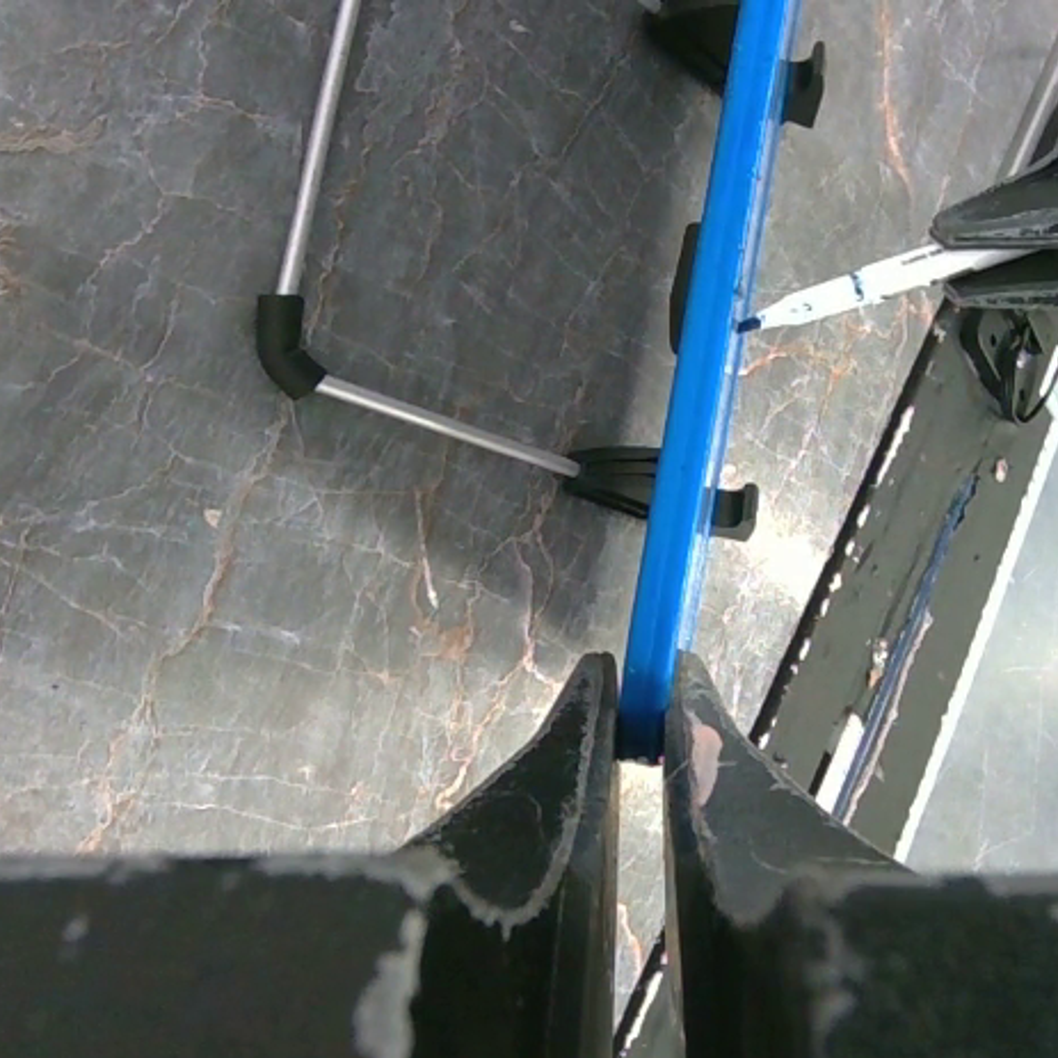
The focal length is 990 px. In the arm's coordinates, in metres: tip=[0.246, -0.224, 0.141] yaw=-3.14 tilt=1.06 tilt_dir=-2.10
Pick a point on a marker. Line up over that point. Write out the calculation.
Marker: at (931, 263)
Going straight down, the gripper lands at: (285, 616)
Error right in the image ≈ 0.120 m
Error up in the image ≈ 0.088 m
Image right, in the arm's axes = (cos(yaw), sin(yaw)) = (cos(-3.14), sin(-3.14)) = (-1.000, -0.002)
Image up, in the arm's axes = (-sin(yaw), cos(yaw)) = (0.002, -1.000)
Move = error right · image right + error up · image up = 0.120 · (-1.000, -0.002) + 0.088 · (0.002, -1.000) = (-0.120, -0.088) m
Target = tip + move = (0.246, -0.224) + (-0.120, -0.088) = (0.126, -0.312) m
Length of the move = √((-0.120)² + (-0.088)²) = 0.149 m
Already lined up (within 0.02 m)? 0.149 ≥ 0.02, so no
